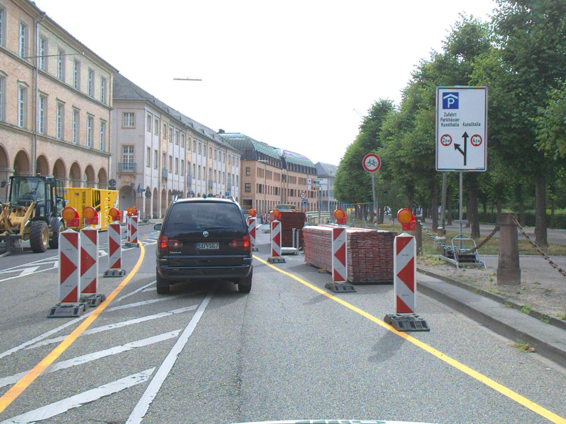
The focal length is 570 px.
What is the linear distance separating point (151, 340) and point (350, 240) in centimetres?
552

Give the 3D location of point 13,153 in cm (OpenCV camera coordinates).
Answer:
(-1635, -342, 3552)

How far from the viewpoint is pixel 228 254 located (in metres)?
9.71

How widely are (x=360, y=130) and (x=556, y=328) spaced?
51408 mm

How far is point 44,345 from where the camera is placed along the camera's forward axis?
6597 millimetres

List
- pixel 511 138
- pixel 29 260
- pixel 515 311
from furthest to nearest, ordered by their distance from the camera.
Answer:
pixel 511 138
pixel 29 260
pixel 515 311

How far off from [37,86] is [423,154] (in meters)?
26.2

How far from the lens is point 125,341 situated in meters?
6.85

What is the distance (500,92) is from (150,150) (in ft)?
180

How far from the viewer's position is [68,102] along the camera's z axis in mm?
44365

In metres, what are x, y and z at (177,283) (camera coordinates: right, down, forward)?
(-1.87, 1.22, 10.28)

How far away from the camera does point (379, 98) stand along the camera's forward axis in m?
55.6

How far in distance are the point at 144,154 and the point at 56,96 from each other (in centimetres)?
2617

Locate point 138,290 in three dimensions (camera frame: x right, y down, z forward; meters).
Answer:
(-2.75, 1.44, 11.04)

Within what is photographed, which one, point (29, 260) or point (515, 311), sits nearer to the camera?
point (515, 311)

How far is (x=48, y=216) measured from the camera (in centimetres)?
2176

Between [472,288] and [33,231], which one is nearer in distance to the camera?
[472,288]

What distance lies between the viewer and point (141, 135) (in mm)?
66502

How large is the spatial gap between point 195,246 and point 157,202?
65.1 metres

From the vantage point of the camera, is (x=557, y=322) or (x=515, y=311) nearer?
(x=557, y=322)

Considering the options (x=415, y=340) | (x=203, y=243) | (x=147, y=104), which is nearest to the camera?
(x=415, y=340)

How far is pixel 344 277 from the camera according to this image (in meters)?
11.2

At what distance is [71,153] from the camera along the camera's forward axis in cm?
4521
